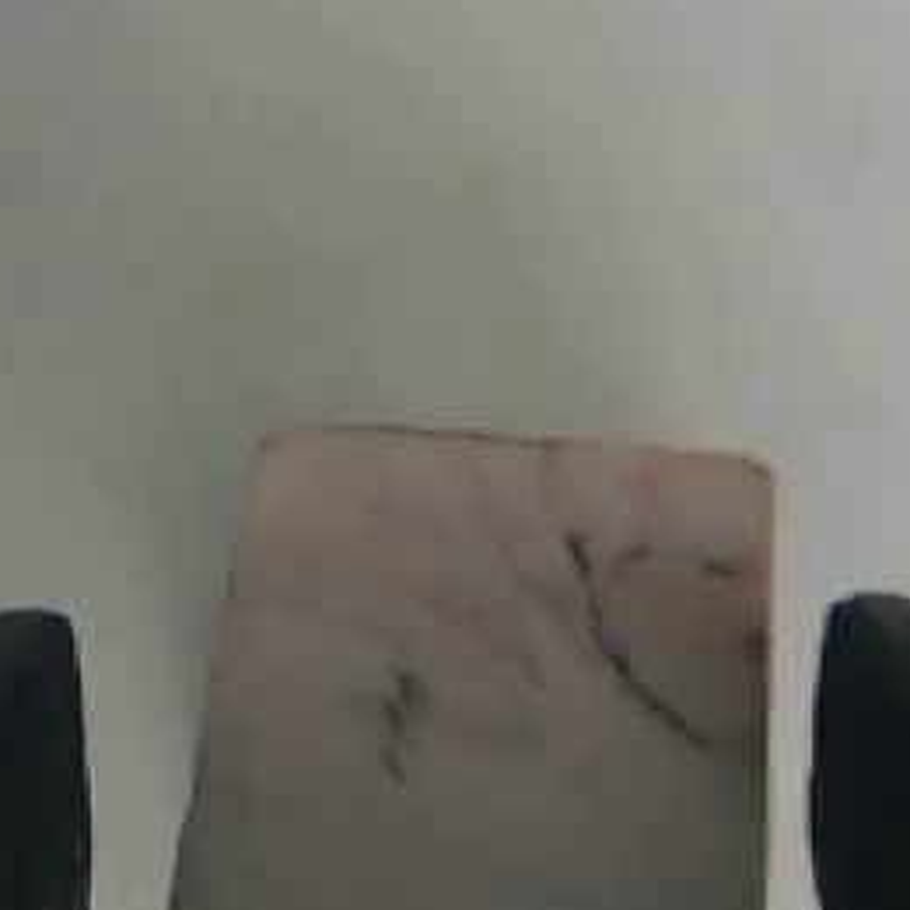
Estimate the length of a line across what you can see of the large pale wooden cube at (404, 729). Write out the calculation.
Actual span: about 4.1 cm
Opposite edges: (209, 707), (765, 771)
Apparent span = sqrt((765 - 209)^2 + (771 - 707)^2) = 560 px
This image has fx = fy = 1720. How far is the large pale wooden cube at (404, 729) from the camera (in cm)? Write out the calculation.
Distance = focal length * actual span / apparent span = 1720 * 4.1 / 560 = 12.6 cm
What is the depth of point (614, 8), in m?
0.212
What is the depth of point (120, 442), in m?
0.185
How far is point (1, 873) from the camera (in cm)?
9.9
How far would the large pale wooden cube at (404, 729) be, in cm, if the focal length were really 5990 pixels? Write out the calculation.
Distance = focal length * actual span / apparent span = 5990 * 4.1 / 560 = 43.9 cm
